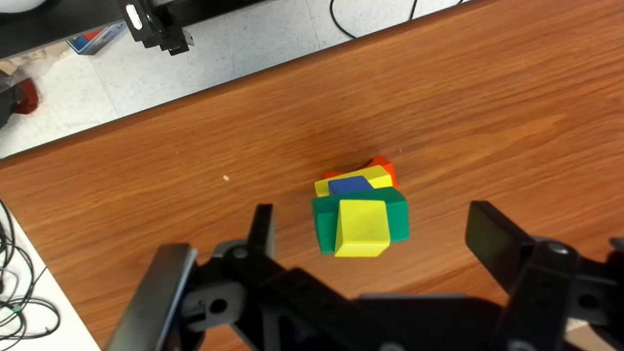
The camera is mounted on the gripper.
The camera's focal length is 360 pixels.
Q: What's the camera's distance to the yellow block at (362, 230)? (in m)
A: 0.218 m
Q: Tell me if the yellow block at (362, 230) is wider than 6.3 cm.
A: nope
